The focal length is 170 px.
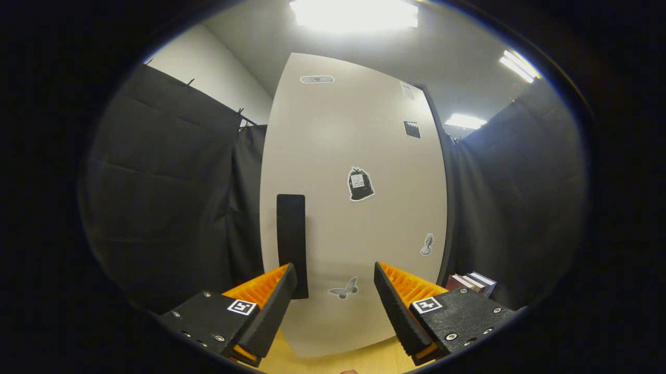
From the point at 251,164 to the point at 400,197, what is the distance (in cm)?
121.4

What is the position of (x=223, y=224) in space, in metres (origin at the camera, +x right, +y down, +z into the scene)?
(-0.797, 0.278, 0.997)

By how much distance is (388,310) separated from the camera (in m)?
0.085

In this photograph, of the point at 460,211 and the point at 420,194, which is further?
the point at 460,211

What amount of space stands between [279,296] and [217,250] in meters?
1.150

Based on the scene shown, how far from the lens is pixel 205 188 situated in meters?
0.886

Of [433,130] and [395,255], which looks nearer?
[395,255]

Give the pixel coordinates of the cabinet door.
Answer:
[354, 208]

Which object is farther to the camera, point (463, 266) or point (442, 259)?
point (463, 266)

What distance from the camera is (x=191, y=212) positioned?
746 mm

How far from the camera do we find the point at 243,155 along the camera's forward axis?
1.192 metres

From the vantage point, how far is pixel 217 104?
0.941m

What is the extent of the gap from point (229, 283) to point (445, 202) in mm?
1353

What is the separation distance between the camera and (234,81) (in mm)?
1473

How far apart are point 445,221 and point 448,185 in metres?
0.086

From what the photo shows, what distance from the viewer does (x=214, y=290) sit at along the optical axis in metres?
0.698

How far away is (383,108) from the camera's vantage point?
0.281m

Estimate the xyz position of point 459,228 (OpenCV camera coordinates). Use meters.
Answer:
(0.824, 0.284, 0.846)

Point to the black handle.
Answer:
(291,244)
